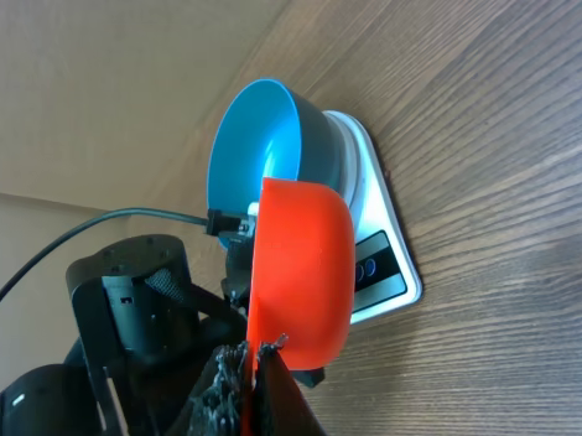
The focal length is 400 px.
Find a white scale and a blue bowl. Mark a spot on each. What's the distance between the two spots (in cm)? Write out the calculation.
White scale: at (388, 279), depth ≈ 33.3 cm
Blue bowl: at (275, 141), depth ≈ 43.7 cm
Difference in the image plane ≈ 16.1 cm
Depth difference = 43.7 - 33.3 = 10.4 cm
Total distance = sqrt(difference in the image plane^2 + depth difference^2) = sqrt(16.1^2 + 10.4^2) = 19.2 cm
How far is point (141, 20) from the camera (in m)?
0.545
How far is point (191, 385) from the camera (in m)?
0.245
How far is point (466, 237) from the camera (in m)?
0.299
